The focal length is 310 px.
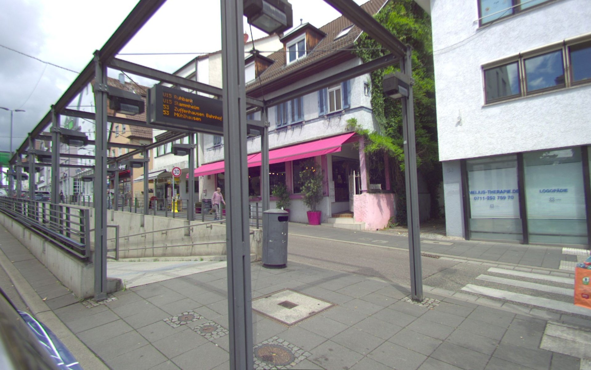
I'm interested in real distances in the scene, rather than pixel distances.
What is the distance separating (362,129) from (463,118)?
12.3 feet

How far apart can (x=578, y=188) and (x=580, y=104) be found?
2.15m

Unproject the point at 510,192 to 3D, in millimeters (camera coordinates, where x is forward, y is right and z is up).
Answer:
(9208, 6571, -257)

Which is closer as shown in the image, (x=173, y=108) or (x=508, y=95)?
(x=173, y=108)

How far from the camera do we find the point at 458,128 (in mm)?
9861

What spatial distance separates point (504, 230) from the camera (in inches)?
367

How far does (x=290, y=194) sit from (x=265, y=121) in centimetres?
904

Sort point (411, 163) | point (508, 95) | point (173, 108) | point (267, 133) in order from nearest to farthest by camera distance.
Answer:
point (411, 163)
point (173, 108)
point (267, 133)
point (508, 95)

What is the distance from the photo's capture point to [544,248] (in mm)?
7792

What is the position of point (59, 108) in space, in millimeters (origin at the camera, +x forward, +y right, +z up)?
(6169, -4651, 1473)

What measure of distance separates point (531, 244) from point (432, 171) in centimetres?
745

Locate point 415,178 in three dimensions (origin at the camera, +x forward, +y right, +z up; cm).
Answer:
(407, 165, 7)

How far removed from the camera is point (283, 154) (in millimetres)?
13825

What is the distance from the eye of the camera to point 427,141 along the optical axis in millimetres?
13162

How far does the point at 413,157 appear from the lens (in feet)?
13.5

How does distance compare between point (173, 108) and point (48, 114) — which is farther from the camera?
point (48, 114)

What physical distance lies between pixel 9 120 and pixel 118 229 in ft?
78.4

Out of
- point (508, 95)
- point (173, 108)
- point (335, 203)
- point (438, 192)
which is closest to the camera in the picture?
point (173, 108)

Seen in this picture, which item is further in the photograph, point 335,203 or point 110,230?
point 335,203

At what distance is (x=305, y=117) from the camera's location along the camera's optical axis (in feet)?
48.2

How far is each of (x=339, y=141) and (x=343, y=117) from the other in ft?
5.83

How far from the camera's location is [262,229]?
1234 centimetres

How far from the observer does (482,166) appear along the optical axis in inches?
379
